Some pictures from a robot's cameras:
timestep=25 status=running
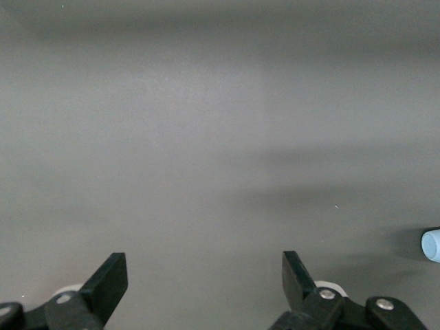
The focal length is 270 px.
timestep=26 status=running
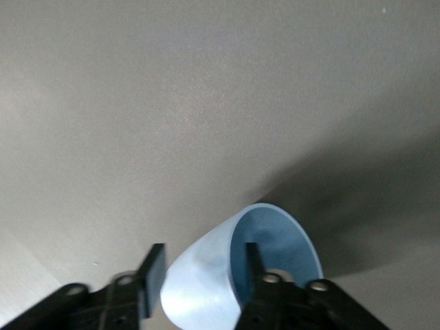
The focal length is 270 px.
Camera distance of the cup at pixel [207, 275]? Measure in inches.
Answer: The cup at pixel [207, 275] sits about 6.0 in away.
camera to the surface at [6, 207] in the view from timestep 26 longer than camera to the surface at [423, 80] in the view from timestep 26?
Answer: yes
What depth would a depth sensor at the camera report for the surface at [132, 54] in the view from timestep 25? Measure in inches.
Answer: Depth: 18.9 in.
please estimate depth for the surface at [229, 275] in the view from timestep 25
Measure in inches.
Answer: Looks like 22.4 in.
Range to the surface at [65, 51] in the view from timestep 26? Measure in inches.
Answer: I'd say 8.5 in.
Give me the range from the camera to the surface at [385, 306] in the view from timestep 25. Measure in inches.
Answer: Approximately 3.7 in.
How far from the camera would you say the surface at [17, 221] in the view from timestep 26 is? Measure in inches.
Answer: 15.6 in from the camera.
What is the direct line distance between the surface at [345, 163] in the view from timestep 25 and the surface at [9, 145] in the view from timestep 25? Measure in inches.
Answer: Straight line: 26.1 in.
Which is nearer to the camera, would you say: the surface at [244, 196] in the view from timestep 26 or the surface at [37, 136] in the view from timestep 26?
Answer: Going with the surface at [244, 196] in the view from timestep 26.
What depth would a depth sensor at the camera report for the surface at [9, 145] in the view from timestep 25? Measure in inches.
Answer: Roughly 20.9 in from the viewpoint.
